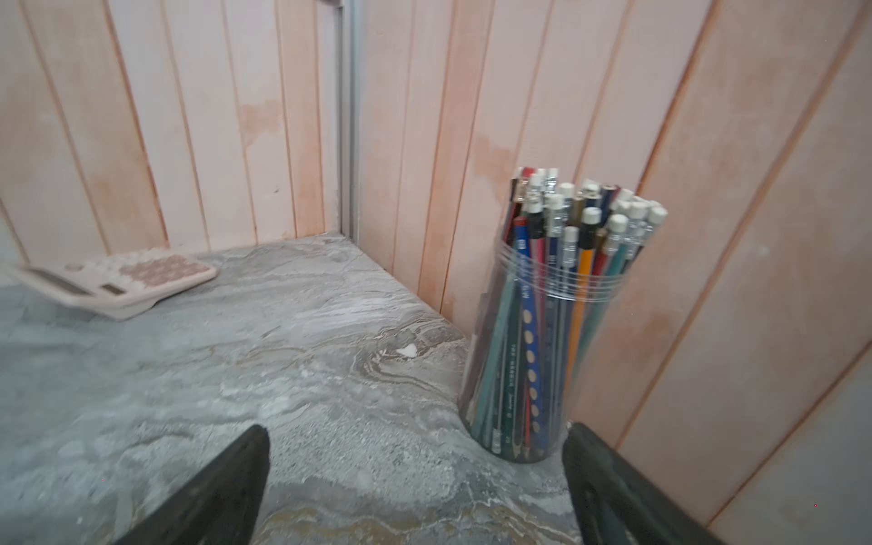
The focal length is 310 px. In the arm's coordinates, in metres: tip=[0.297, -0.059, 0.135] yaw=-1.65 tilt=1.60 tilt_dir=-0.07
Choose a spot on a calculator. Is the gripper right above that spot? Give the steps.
Calculator: pixel (116, 286)
Spot straight below the gripper: below the image
Offset right in the image: about -0.332 m
Offset up in the image: about 0.224 m
Image right, in the arm's axes = (cos(yaw), sin(yaw)) = (cos(-1.65), sin(-1.65)) = (-0.079, -0.997)
Image up, in the arm's axes = (-sin(yaw), cos(yaw)) = (0.997, -0.079)
Move = offset right * image right + offset up * image up = -0.332 * (-0.079, -0.997) + 0.224 * (0.997, -0.079) = (0.250, 0.313) m
New position = tip + move = (0.297, -0.059) + (0.250, 0.313) = (0.547, 0.254) m
Distance to move = sqrt(0.250^2 + 0.313^2) = 0.401 m
Lined up (within 0.02 m)? 0.401 >= 0.02, so no
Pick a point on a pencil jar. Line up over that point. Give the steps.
Pencil jar: pixel (543, 305)
Spot straight below the gripper: below the image
Offset right in the image: about 0.068 m
Offset up in the image: about 0.090 m
Image right, in the arm's axes = (cos(yaw), sin(yaw)) = (cos(-1.65), sin(-1.65)) = (-0.079, -0.997)
Image up, in the arm's axes = (-sin(yaw), cos(yaw)) = (0.997, -0.079)
Move = offset right * image right + offset up * image up = 0.068 * (-0.079, -0.997) + 0.090 * (0.997, -0.079) = (0.084, -0.075) m
New position = tip + move = (0.297, -0.059) + (0.084, -0.075) = (0.381, -0.134) m
Distance to move = sqrt(0.084^2 + (-0.075)^2) = 0.113 m
Lined up before moving (within 0.02 m)? 0.113 >= 0.02, so no
